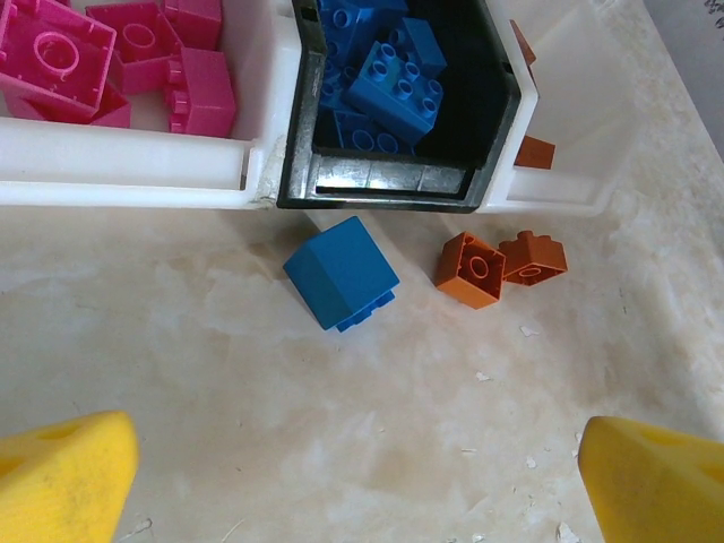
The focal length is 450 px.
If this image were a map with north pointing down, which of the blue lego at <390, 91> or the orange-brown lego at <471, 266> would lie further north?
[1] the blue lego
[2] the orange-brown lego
2
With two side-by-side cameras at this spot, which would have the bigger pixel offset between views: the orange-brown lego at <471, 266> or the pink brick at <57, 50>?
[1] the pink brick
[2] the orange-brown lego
1
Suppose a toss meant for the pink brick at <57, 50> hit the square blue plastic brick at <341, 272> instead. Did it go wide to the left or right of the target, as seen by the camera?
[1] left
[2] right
2
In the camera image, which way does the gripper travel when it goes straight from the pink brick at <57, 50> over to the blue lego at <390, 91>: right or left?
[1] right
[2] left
1
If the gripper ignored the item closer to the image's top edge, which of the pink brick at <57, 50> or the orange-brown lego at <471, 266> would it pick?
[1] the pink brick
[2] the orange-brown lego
2
